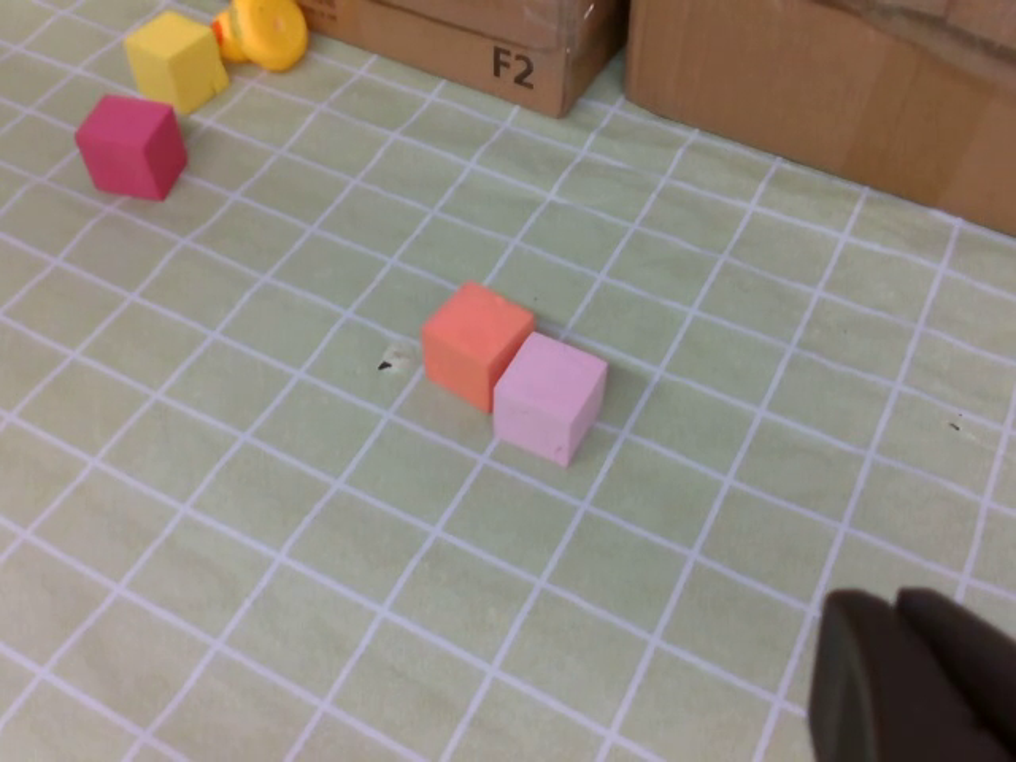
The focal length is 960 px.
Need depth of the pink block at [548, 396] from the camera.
~0.390 meters
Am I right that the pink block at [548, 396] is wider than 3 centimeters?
yep
